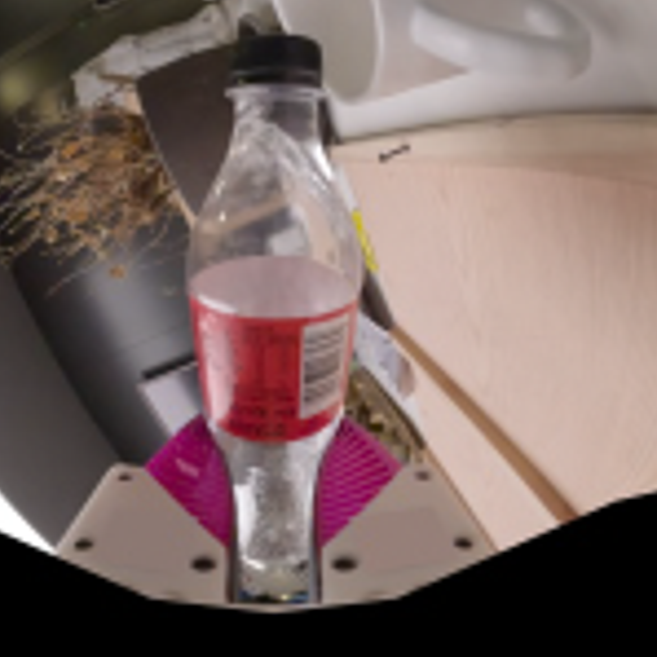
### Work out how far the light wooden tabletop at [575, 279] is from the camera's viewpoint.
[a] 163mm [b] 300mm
[a] 163mm

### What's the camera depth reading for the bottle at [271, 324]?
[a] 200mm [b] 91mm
[b] 91mm

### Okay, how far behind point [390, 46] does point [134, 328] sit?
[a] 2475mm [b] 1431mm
[a] 2475mm

